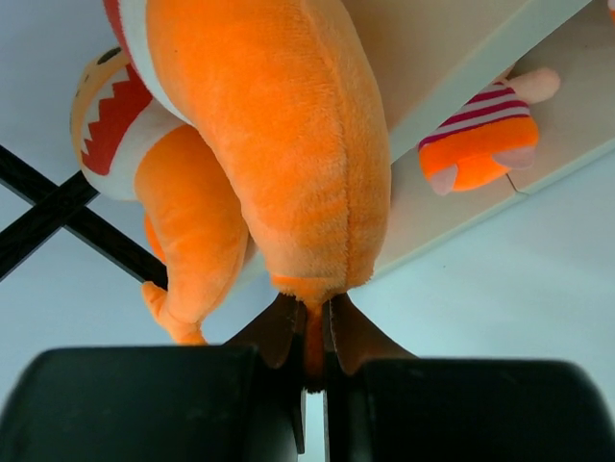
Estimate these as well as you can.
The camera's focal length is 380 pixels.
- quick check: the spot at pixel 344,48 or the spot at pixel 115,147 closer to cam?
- the spot at pixel 344,48
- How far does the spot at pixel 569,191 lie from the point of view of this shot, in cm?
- 30.6 centimetres
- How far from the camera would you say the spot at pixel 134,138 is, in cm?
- 22.2 centimetres
